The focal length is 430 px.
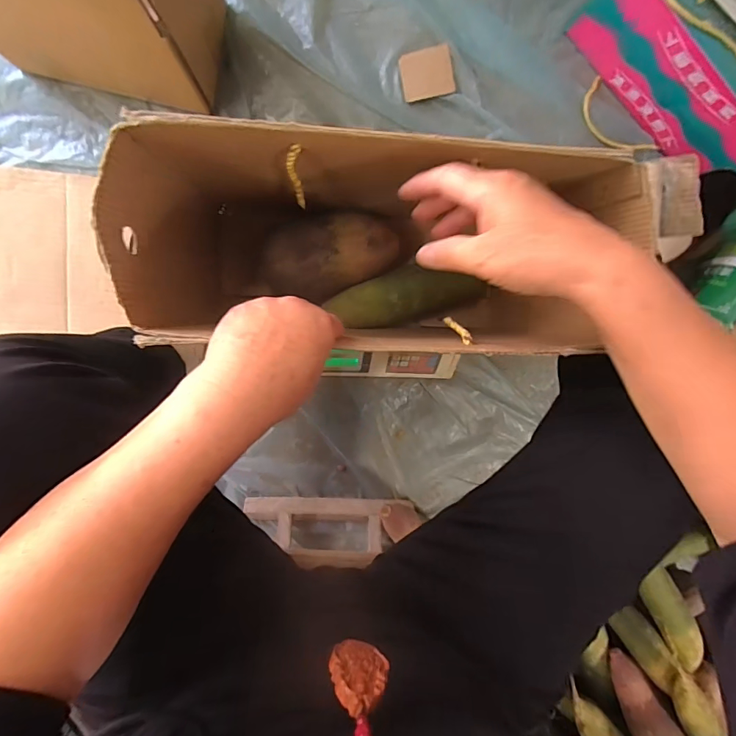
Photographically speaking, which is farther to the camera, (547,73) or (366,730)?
(547,73)

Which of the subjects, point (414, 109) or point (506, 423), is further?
point (506, 423)

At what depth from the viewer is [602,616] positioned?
0.363 m

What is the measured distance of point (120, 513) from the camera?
0.206 meters

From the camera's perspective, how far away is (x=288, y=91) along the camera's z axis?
2.001ft

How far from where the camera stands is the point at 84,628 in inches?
7.90

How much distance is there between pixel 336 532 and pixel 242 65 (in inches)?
27.82

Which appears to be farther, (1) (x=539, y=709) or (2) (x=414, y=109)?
(2) (x=414, y=109)

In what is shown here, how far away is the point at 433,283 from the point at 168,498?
374 mm

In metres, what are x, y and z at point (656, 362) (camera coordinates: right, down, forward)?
(0.157, -0.003, 0.235)

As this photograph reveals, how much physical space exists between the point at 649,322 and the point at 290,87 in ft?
1.946

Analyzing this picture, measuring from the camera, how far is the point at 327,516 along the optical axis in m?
0.675

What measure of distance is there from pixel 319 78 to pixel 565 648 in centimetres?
73.1

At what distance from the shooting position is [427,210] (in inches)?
13.05

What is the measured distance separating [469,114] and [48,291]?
666mm

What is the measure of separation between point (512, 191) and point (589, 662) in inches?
33.23

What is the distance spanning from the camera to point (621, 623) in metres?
0.727

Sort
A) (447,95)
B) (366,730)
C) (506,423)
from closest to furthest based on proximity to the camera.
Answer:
(366,730)
(447,95)
(506,423)

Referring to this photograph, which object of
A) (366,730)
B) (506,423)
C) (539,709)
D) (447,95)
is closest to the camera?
(366,730)

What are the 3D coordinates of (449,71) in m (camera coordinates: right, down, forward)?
(0.116, -0.424, 0.614)

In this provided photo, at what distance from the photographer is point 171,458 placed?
8.48 inches

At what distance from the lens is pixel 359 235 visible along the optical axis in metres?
0.475

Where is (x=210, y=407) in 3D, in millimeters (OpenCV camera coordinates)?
(-83, 21, 227)
